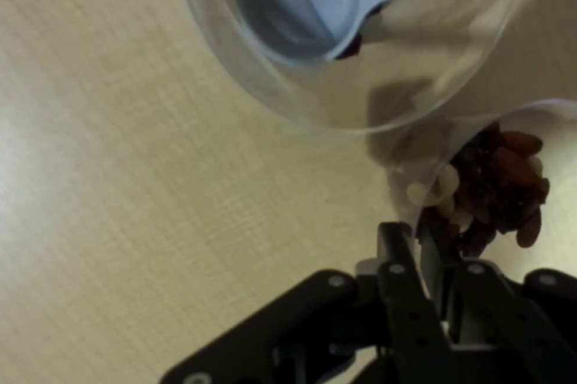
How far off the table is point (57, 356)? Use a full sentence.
Relative to the table, the height of point (57, 356) is 0.0 inches.

